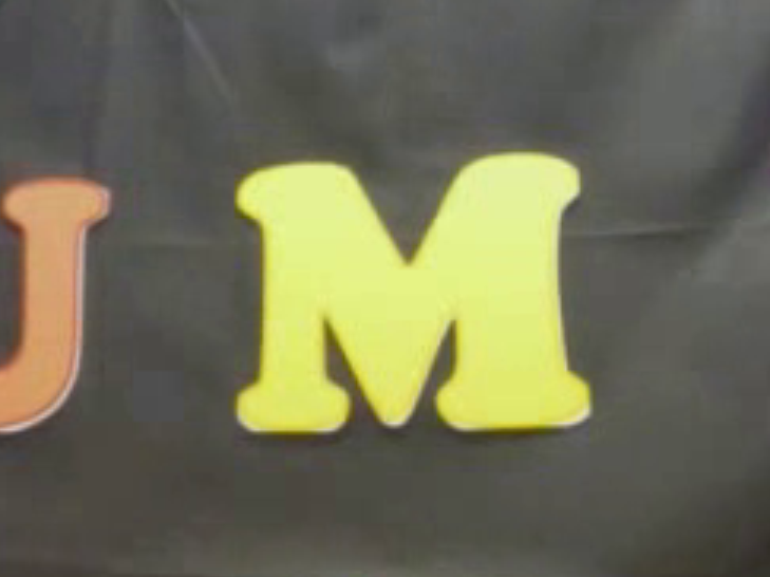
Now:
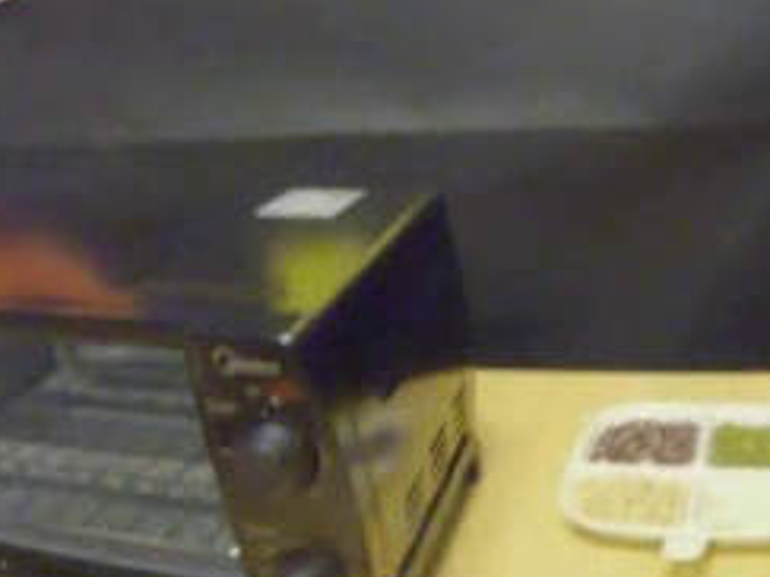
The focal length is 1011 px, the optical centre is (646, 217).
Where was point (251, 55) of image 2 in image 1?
[252, 511]
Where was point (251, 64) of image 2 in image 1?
[252, 519]
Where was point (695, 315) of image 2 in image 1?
out of view
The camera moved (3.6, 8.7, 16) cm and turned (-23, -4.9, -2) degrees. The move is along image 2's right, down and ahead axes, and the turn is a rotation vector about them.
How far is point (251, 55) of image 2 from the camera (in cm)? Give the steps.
In image 1: (252, 511)
Lens distortion: too large to triangulate
Estimated depth ≈ 82.8 cm
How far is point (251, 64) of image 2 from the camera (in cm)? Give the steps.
In image 1: (252, 519)
Lens distortion: too large to triangulate
Estimated depth ≈ 83.1 cm
